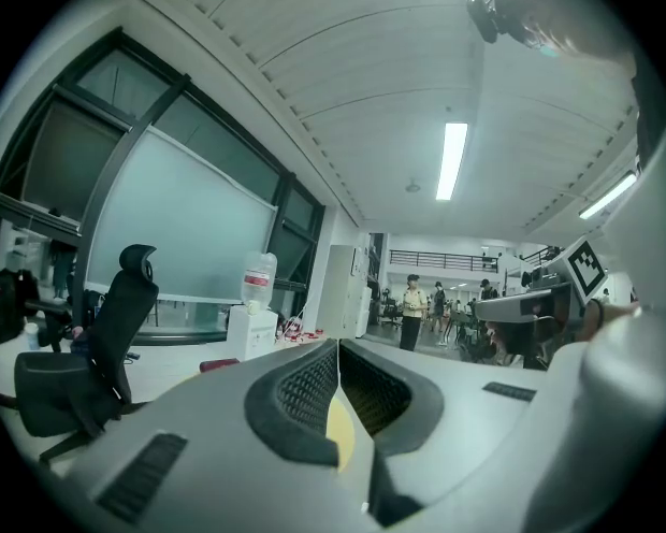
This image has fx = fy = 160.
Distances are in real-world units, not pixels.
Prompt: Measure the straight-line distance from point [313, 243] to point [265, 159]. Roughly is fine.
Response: 1.4 m

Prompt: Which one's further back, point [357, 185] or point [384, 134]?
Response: point [357, 185]

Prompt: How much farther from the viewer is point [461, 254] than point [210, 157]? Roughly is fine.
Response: 4.6 m

